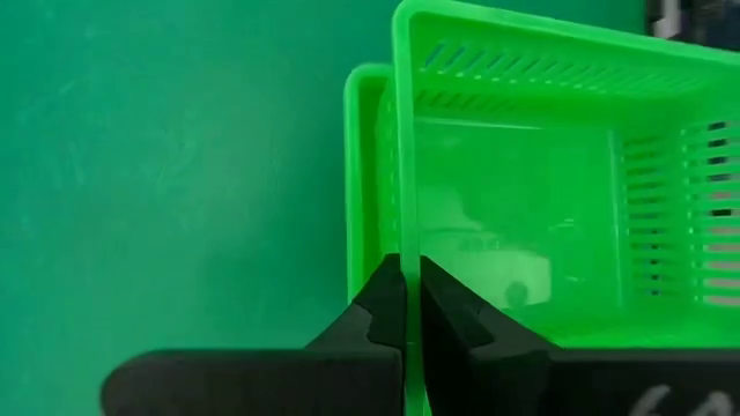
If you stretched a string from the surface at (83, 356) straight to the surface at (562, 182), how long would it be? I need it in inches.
9.0
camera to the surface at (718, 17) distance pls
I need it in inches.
8.3
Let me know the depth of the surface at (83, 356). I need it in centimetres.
15.1
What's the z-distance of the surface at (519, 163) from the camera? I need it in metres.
0.183
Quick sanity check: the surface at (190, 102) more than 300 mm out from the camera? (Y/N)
N.
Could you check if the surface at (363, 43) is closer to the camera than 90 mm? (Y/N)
N.
